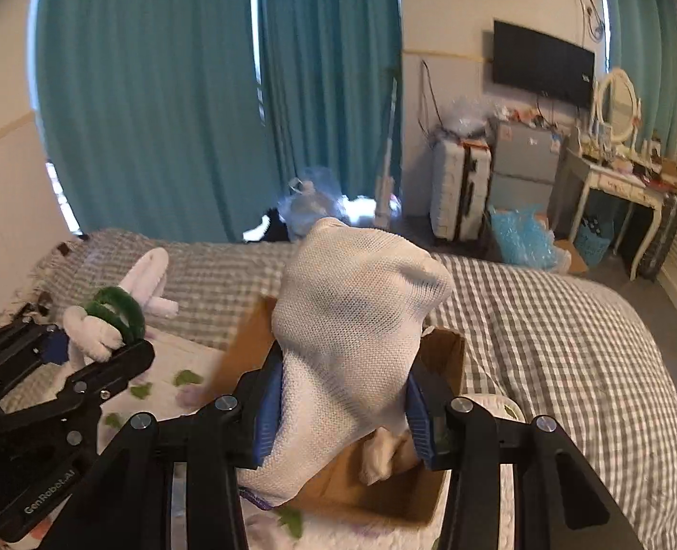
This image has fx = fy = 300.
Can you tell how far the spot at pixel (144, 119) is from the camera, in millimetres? 913 millimetres
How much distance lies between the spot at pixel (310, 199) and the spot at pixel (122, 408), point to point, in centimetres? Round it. 132 centimetres
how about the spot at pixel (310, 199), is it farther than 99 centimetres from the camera yep
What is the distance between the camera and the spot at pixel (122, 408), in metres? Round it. 0.33 metres
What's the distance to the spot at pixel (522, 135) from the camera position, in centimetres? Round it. 120 centimetres
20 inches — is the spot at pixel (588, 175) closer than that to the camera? nope
